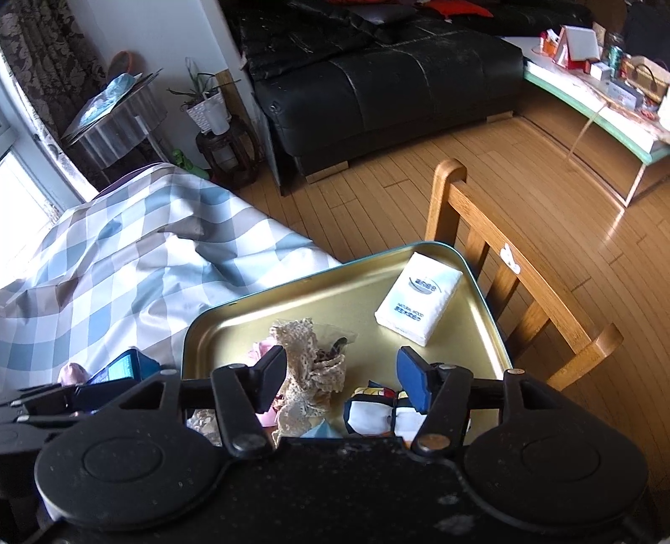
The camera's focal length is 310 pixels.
The z-distance from the camera to the surface at (269, 43) is 848 mm.
The surface at (526, 208) sits 807 mm from the camera.
The surface at (209, 140) lies at roughly 964 mm from the camera.
Between the surface at (243, 193) and the surface at (400, 219), the one more in the foreground is the surface at (400, 219).
